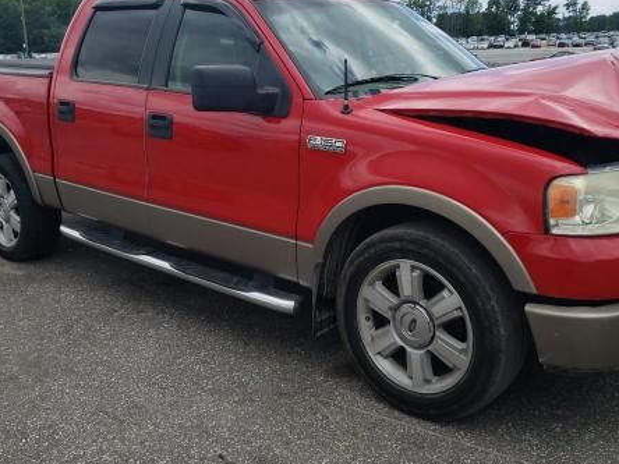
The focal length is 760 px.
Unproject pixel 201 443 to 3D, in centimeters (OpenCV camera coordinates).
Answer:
(-43, 84, 306)

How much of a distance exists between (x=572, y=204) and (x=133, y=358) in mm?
2304

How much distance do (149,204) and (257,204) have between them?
2.82ft

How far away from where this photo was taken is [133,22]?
4443 millimetres

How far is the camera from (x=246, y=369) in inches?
146

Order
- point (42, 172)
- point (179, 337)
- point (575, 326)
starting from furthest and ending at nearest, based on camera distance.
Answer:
point (42, 172) → point (179, 337) → point (575, 326)

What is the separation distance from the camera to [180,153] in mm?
3948

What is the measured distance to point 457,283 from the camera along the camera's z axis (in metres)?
2.91

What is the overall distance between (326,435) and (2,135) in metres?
3.38

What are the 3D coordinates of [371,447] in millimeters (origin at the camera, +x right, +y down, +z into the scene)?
(243, 841, 2996)

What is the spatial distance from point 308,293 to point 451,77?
1293 mm

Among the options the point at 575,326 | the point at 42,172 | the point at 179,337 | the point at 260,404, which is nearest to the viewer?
the point at 575,326

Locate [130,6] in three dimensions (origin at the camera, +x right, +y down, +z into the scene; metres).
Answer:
(-1.07, -1.35, 4.49)

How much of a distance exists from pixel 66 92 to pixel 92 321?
1427mm

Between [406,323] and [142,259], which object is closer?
[406,323]

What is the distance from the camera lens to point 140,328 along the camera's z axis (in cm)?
428

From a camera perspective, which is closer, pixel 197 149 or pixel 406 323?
pixel 406 323

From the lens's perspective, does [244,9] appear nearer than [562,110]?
No

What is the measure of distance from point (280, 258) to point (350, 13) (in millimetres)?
1409

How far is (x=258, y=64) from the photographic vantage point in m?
3.62

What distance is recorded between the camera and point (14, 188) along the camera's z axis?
17.2 feet

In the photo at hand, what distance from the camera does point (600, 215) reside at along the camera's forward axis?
8.83 ft

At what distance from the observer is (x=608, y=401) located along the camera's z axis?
3288 millimetres
